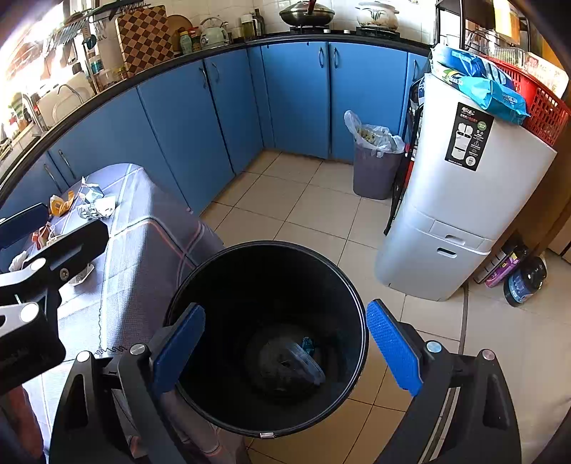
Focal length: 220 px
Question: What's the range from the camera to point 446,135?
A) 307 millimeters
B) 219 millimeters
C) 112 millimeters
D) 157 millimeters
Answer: A

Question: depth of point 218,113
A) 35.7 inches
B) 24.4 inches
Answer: A

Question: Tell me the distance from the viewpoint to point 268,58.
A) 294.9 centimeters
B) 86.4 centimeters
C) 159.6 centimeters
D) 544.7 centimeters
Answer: B

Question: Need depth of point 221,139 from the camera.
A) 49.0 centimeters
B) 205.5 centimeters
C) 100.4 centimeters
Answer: C

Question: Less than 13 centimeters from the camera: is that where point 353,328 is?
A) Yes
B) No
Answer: B

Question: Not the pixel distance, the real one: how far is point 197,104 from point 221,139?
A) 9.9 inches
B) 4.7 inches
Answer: A

